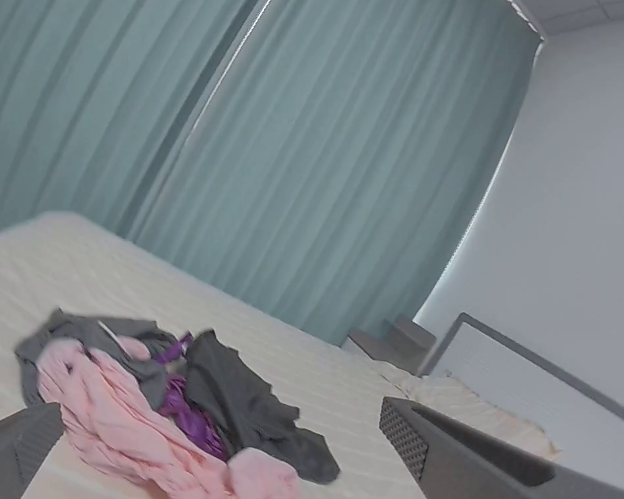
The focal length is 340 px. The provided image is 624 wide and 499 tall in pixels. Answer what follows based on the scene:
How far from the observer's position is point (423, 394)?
55.03 inches

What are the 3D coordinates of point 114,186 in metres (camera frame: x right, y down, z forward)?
(-0.888, -0.294, 1.368)

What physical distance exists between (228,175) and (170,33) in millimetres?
721

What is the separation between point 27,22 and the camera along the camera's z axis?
3.319 ft

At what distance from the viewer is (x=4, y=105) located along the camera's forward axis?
106.6 centimetres

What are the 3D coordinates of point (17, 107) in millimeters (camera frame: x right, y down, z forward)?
(-1296, -662, 1098)

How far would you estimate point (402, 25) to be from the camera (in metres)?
1.699

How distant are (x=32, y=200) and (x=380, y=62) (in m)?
1.884

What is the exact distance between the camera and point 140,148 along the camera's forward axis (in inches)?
54.10

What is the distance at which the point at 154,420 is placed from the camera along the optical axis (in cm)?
39.4

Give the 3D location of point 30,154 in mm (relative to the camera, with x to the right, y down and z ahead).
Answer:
(-1255, -443, 1177)

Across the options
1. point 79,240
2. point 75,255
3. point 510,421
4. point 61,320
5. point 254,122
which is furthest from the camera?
point 254,122

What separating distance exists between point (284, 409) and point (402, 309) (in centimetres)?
172.5

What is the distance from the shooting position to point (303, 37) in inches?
59.80

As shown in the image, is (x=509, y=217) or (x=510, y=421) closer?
(x=510, y=421)

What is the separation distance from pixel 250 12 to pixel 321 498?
1.795 metres

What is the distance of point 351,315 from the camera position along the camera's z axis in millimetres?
2043

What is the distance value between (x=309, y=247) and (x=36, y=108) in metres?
1.509

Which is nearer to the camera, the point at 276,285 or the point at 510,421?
the point at 510,421

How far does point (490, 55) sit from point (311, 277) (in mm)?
1800

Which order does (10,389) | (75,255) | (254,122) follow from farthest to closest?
(254,122), (75,255), (10,389)

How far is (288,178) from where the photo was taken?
1668mm

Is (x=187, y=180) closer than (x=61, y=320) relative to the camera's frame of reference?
No
